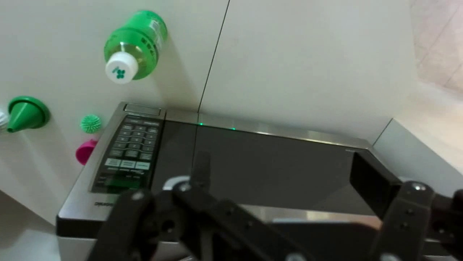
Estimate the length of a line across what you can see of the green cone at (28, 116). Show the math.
Actual size ≈ 6.3 cm
Edge pixels: (28, 96), (28, 128)
Size in the image = 128 − 96 = 32 px
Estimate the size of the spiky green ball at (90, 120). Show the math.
Actual size ≈ 3.9 cm
Edge pixels: (90, 114), (90, 133)
Size in the image = 133 − 114 = 19 px
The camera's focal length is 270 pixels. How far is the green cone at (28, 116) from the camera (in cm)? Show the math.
Distance from the camera = focal length × actual size ÷ size in the image = 270 × 6.3 ÷ 32 = 53.2 cm
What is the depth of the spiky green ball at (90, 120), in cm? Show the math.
Distance from the camera = focal length × actual size ÷ size in the image = 270 × 3.9 ÷ 19 = 55.4 cm
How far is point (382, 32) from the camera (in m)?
0.510
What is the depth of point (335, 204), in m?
0.413
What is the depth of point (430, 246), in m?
0.396
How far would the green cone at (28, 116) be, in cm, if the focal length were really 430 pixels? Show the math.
Distance from the camera = focal length × actual size ÷ size in the image = 430 × 6.3 ÷ 32 = 84.7 cm
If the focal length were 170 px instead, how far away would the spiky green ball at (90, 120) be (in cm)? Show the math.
Distance from the camera = focal length × actual size ÷ size in the image = 170 × 3.9 ÷ 19 = 34.9 cm
